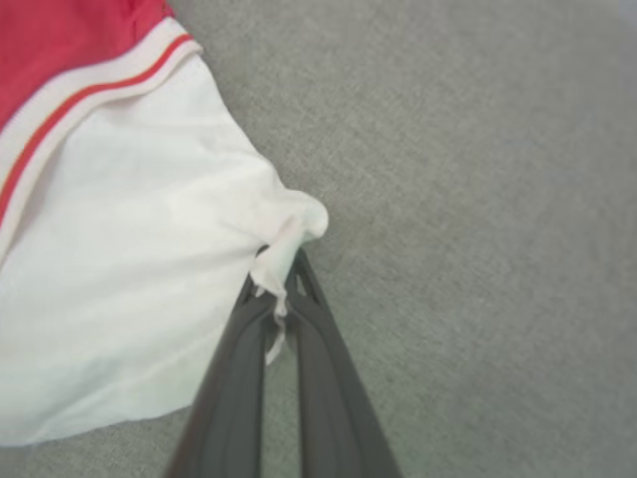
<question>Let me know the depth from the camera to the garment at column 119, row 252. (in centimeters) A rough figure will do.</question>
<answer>about 11 cm</answer>
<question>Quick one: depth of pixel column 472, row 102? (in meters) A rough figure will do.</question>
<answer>about 0.16 m</answer>
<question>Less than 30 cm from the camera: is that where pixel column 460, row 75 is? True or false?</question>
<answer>true</answer>
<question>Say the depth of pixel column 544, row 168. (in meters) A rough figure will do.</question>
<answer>about 0.17 m</answer>
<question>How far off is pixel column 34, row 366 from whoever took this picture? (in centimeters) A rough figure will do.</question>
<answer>about 10 cm</answer>
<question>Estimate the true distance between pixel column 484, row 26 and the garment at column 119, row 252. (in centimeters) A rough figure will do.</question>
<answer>about 21 cm</answer>
